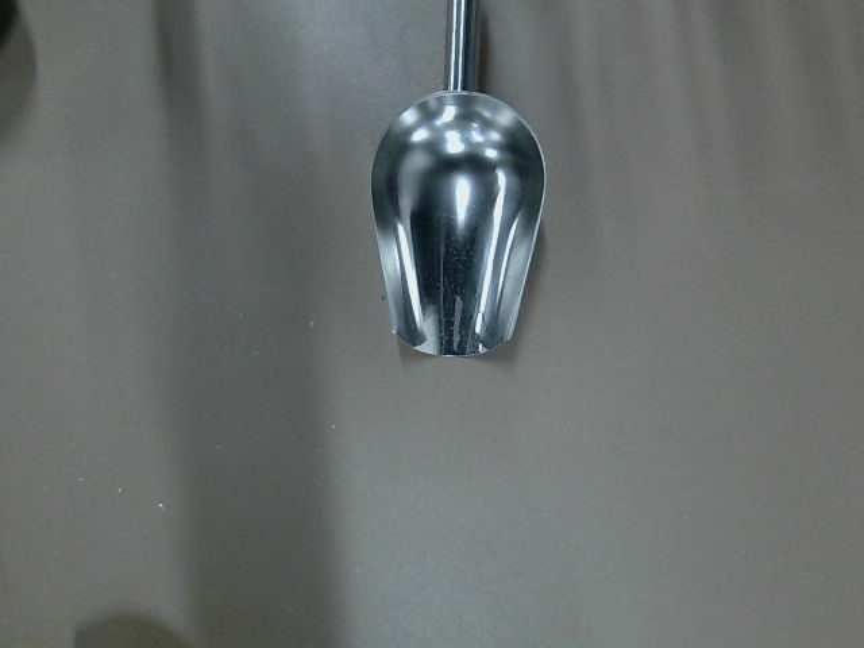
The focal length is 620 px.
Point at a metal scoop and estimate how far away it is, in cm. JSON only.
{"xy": [456, 169], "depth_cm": 34.0}
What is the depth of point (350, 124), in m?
0.382
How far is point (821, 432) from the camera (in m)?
0.375
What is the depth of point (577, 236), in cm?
37.9
